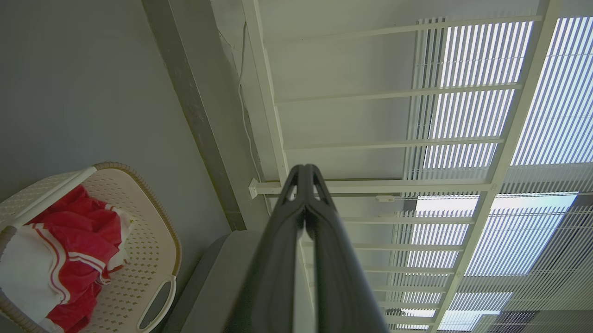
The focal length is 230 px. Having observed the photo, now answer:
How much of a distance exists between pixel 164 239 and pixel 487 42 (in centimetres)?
106.9

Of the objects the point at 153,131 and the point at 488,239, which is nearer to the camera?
the point at 153,131

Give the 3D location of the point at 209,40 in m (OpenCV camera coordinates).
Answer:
(-0.287, -0.397, 0.745)

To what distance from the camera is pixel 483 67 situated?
0.712 m

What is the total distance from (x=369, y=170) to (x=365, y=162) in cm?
5.4

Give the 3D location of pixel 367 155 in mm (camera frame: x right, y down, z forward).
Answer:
(348, -17, 1089)

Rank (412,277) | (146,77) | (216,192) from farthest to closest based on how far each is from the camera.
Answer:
(412,277) → (216,192) → (146,77)

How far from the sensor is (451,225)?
103.4cm

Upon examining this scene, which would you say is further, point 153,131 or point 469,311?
point 469,311

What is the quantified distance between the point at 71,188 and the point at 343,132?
948 millimetres

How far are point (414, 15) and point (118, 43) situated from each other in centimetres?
90.5

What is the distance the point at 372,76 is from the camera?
933 millimetres

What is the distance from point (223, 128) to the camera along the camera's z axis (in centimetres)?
81.4

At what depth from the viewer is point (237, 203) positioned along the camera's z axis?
896 millimetres

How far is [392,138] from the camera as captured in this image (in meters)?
1.026

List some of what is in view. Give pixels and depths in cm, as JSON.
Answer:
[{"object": "laundry basket", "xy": [153, 239], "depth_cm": 47.2}]

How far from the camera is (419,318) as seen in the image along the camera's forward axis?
1338 millimetres

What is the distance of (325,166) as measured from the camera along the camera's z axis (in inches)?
45.31
